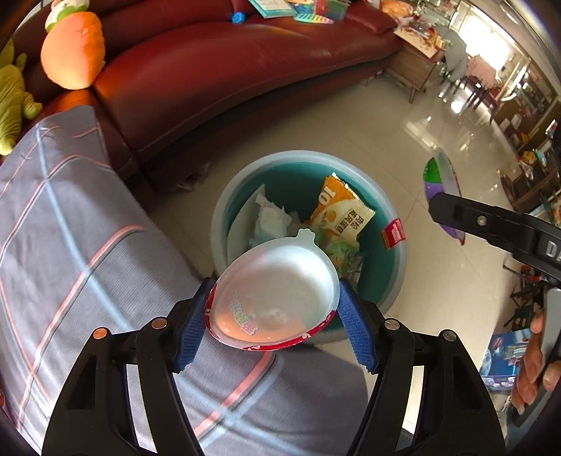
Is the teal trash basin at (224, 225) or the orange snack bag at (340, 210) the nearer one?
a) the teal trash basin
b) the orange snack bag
a) the teal trash basin
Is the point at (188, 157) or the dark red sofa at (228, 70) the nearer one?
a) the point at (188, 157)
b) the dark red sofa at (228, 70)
b) the dark red sofa at (228, 70)
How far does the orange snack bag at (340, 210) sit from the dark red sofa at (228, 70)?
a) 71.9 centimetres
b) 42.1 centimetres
b) 42.1 centimetres
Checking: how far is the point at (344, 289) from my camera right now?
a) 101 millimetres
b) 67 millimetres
a) 101 millimetres
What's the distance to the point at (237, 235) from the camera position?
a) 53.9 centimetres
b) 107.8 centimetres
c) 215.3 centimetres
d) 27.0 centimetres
d) 27.0 centimetres
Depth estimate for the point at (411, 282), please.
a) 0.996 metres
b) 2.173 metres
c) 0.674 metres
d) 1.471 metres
c) 0.674 metres
